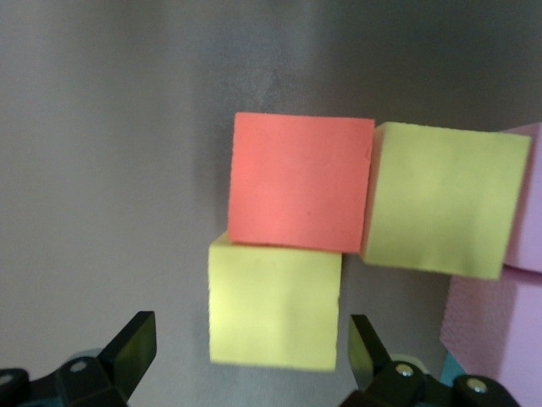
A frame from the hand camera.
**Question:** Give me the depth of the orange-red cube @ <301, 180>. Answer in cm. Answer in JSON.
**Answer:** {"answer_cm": 14.6}

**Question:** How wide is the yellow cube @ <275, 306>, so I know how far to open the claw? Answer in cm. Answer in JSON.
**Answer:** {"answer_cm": 6.2}

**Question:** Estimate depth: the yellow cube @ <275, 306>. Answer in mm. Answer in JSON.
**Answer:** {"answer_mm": 156}

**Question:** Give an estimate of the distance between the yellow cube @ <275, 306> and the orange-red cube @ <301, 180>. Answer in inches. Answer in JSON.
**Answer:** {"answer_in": 2.4}

